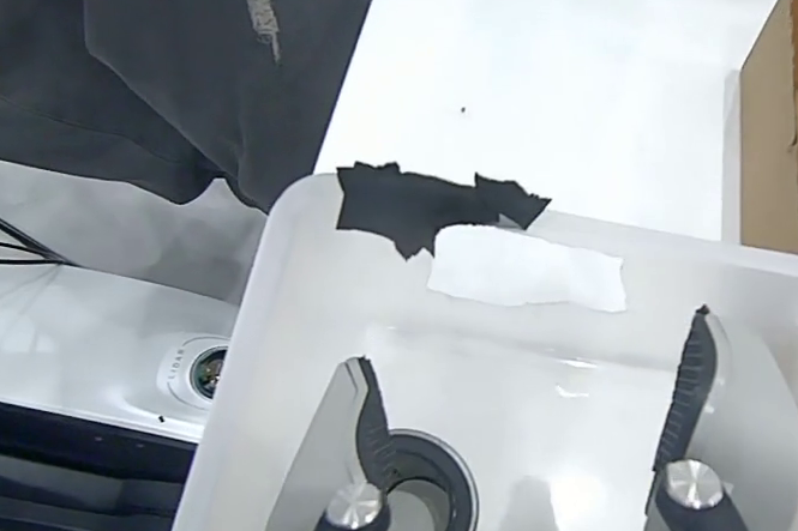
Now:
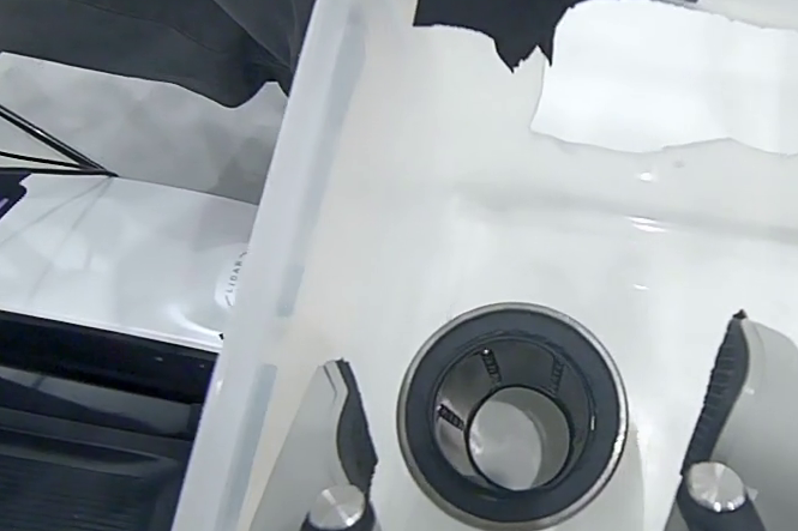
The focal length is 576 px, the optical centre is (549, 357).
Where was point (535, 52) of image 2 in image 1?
[422, 250]
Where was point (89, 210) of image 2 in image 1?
[37, 296]
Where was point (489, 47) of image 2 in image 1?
[390, 245]
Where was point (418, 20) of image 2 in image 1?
[340, 226]
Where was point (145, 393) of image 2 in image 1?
[78, 469]
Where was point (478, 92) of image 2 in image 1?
[385, 264]
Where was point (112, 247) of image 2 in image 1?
[57, 333]
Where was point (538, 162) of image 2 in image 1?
[434, 306]
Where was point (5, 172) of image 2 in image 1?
out of view
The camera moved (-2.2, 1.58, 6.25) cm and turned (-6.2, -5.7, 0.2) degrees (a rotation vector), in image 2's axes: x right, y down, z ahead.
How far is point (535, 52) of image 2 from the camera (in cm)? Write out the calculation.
In image 1: (422, 250)
Lens distortion: small
Without the rotation = (422, 250) rotated by (6.2, 5.7, -0.2) degrees = (478, 187)
Parallax in y = 187 - 52 = 135 px
Pixels from centre = 187 - 357 = -170 px
Depth = (focal length * move down - pixels from centre * move ahead) / parallax = (576 * 1.58 - (-170) * 6.25) / 135 = (910.08 - (-1062.5)) / 135 = 1972.58 / 135 = 14.6 cm
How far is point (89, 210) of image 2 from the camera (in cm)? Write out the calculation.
In image 1: (37, 296)
Lens distortion: too large to triangulate
Depth ≈ 46.1 cm
